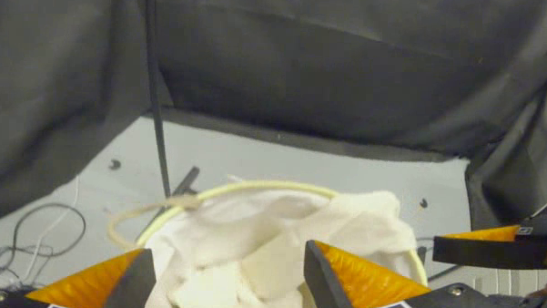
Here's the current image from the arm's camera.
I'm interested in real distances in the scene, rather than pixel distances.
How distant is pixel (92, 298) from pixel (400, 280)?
Looks like 12.4 centimeters.
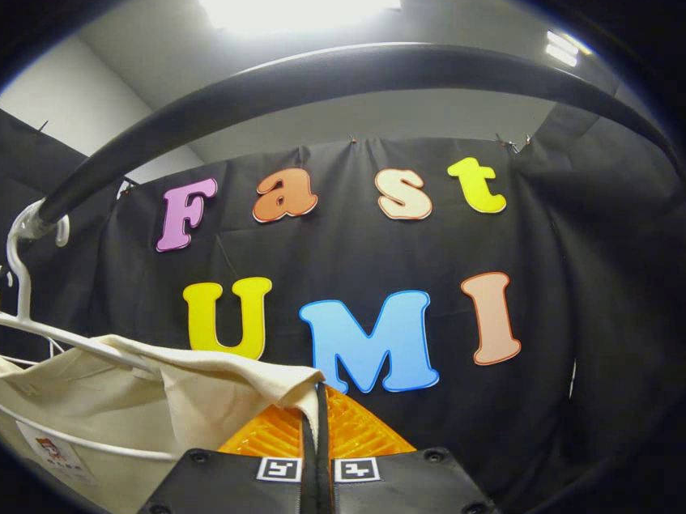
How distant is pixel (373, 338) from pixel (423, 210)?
Looks like 48.4 centimeters.
